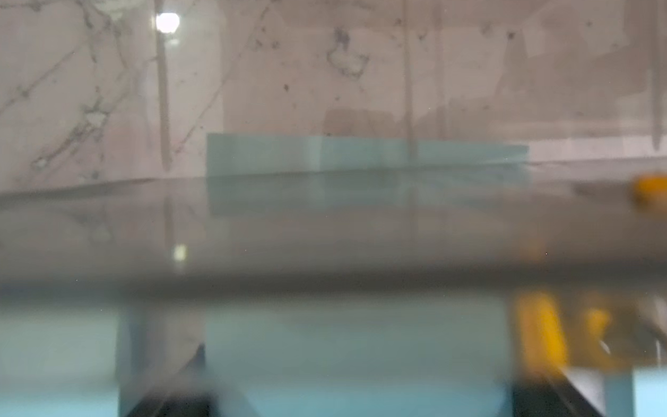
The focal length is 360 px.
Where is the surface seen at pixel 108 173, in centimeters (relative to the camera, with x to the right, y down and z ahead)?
(-6.1, -1.0, 10.2)

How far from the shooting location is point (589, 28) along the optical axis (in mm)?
86

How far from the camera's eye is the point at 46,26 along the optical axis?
9.8cm

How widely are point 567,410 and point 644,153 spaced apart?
2.63 inches

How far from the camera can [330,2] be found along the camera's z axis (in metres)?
0.091

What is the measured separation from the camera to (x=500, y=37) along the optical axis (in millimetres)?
89

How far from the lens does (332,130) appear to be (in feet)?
0.314

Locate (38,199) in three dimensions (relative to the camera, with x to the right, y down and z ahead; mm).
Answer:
(-80, -3, 105)

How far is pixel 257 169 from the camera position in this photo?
9.9cm

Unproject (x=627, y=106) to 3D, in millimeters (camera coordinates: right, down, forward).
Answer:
(80, -26, 89)

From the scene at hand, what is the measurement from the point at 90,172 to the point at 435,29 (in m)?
0.101

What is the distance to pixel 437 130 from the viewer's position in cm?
9.4

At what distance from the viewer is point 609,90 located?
3.48 inches

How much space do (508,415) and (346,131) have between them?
7.5 cm

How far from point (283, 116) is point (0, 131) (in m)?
0.077

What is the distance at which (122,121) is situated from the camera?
0.328 ft
